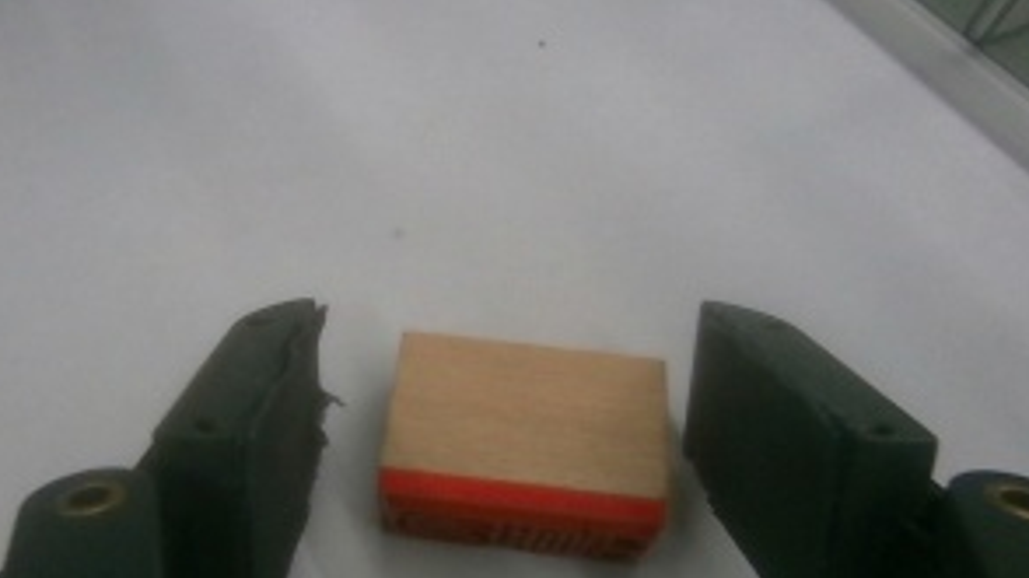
Query: Could you tell me the width of the small wooden block? I need it in inches. Number only.
Result: 1.3
Query: From where this photo was taken, how far away is the small wooden block? I need it in inches. Number only.
Result: 3.3
